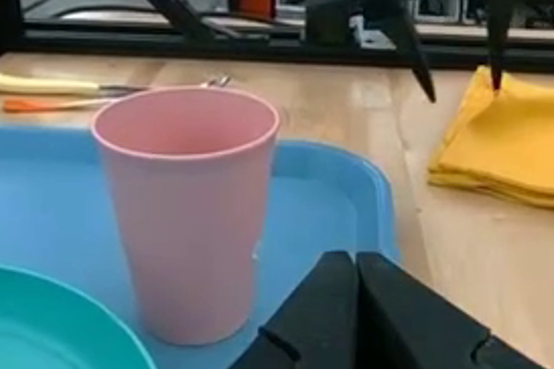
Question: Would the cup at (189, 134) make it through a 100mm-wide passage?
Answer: Yes

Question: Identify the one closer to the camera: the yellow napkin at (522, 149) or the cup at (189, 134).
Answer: The cup

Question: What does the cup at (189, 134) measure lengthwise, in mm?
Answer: Approx. 123mm

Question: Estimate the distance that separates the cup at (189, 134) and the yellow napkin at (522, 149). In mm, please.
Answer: Approx. 266mm

